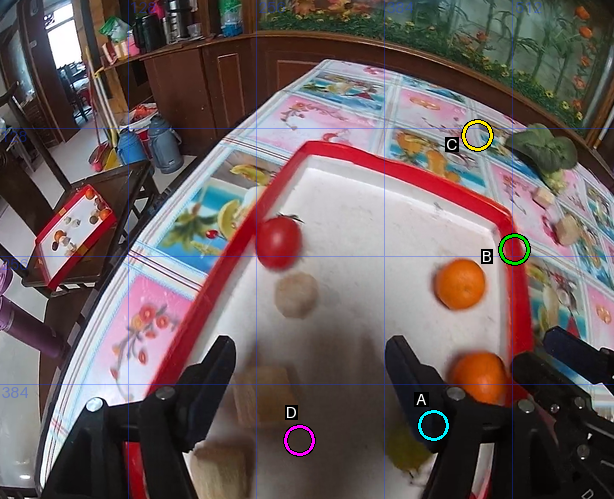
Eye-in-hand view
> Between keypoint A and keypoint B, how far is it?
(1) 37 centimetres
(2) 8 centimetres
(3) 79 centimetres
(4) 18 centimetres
4
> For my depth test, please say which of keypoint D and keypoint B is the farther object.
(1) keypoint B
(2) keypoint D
1
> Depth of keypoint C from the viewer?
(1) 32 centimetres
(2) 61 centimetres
1
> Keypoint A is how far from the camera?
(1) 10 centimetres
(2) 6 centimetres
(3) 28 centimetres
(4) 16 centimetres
2
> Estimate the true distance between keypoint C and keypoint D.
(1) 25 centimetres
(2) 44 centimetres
2
